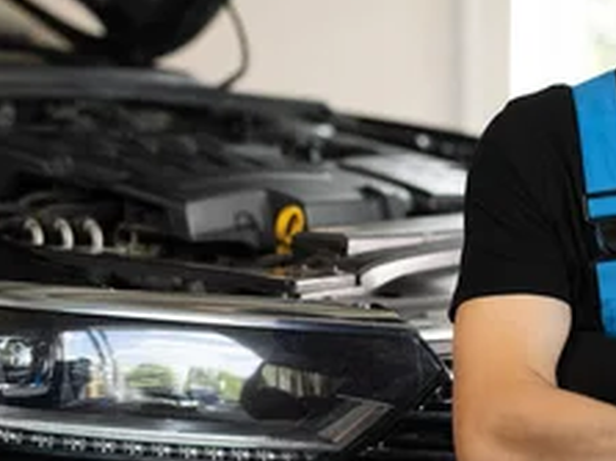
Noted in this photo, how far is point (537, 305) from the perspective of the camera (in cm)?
167

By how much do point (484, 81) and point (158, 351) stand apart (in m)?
3.55

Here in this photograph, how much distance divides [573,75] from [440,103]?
1.37 feet

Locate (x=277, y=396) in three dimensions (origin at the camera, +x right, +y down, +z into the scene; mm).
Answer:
(-28, 155, 1952)

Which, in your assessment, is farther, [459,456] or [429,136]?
[429,136]

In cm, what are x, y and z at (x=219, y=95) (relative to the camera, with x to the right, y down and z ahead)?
(-14, -22, 333)

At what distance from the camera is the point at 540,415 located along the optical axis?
1.62 m

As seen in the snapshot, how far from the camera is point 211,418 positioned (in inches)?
75.7

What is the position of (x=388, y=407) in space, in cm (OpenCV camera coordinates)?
(8, 17, 197)

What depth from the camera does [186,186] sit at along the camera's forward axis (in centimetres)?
250

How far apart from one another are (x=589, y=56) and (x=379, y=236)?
330 cm

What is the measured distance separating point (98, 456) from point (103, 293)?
0.15 metres

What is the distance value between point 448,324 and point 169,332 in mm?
310

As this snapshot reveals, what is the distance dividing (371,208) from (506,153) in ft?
3.26

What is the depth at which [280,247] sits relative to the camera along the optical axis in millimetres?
2476

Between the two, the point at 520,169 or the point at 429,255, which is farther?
the point at 429,255

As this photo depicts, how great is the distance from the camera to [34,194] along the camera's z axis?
2.57 meters

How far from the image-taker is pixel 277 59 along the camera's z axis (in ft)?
18.2

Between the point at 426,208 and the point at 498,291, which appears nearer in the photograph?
the point at 498,291

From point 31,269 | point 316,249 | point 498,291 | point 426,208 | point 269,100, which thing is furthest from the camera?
point 269,100

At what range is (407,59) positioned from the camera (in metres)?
5.45

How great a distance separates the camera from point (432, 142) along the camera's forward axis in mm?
3349

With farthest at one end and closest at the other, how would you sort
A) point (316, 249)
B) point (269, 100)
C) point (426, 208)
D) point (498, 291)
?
1. point (269, 100)
2. point (426, 208)
3. point (316, 249)
4. point (498, 291)
